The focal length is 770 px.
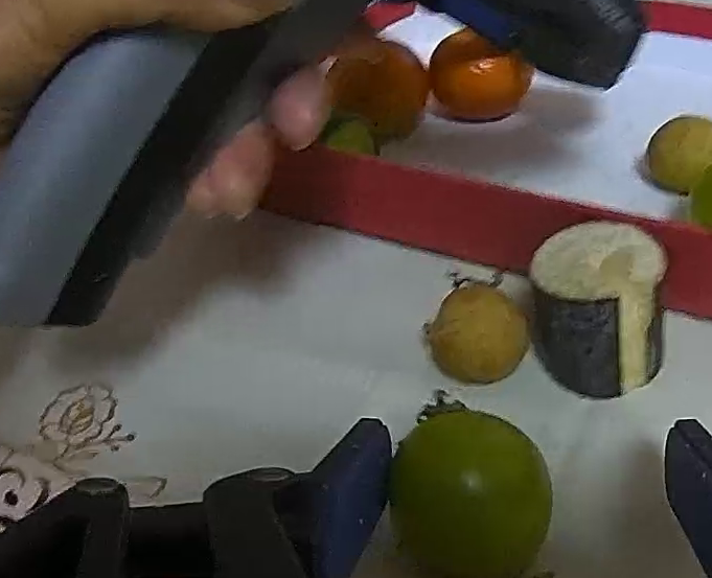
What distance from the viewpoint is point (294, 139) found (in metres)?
0.195

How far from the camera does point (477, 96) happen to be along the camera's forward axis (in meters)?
0.315

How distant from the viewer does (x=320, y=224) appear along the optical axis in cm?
28.5

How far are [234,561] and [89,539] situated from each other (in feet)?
0.059

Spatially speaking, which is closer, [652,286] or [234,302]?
[652,286]

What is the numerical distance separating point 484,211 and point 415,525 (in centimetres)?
11.8

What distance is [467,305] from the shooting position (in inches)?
7.88

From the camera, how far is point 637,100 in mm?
326

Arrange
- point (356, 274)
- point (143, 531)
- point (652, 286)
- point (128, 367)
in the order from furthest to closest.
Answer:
point (356, 274)
point (128, 367)
point (652, 286)
point (143, 531)

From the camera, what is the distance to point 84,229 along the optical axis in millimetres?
171

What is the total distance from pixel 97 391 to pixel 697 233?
0.588 feet

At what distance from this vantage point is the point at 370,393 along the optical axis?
212mm

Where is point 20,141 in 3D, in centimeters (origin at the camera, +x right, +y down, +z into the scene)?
(-7.8, -3.2, 16.5)

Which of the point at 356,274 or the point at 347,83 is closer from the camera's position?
the point at 356,274

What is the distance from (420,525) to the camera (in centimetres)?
13.7

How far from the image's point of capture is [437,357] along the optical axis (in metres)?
0.205

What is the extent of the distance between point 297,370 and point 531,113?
0.172 meters

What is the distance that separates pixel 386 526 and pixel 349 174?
12.4 cm

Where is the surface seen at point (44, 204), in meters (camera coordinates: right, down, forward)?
(-0.069, -0.017, 0.162)

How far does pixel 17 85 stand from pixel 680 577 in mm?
179

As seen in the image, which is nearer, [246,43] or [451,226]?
[246,43]

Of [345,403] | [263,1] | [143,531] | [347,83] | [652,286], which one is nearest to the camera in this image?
[143,531]

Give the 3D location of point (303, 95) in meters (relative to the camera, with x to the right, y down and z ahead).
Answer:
(-0.014, -0.048, 0.192)
